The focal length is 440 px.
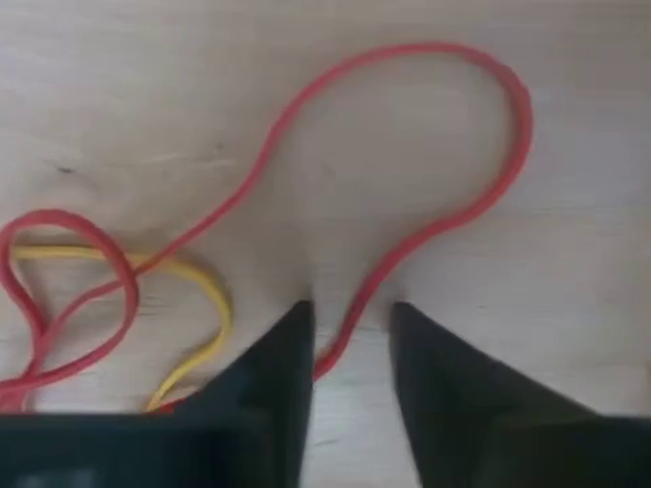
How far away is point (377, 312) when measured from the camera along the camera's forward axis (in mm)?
105

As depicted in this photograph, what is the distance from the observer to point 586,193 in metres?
0.096

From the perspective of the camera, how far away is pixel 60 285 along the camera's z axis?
0.308 ft

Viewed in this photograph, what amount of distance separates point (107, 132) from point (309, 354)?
0.185 feet

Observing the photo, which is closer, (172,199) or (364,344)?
(172,199)

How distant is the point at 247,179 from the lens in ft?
0.285

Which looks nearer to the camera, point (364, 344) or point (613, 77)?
point (613, 77)

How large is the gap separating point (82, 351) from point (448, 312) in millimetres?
87

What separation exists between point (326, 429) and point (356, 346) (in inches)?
1.14

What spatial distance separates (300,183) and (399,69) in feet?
0.093

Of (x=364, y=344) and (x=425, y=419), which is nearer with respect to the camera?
(x=425, y=419)

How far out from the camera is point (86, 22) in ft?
0.238

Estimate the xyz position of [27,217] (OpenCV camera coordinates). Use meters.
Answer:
(-0.060, -0.005, 0.086)

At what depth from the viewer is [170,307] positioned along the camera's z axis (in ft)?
0.324

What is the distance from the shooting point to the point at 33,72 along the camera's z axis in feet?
0.246

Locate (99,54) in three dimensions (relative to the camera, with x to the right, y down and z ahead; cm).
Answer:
(-3.9, -3.3, 7.5)

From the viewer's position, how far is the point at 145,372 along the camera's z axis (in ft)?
0.348

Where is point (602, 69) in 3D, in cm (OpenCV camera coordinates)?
(5.2, -3.3, 8.4)

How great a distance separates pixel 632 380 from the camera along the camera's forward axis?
4.81 inches

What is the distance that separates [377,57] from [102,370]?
3.69 inches

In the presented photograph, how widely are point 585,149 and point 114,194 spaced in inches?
3.76
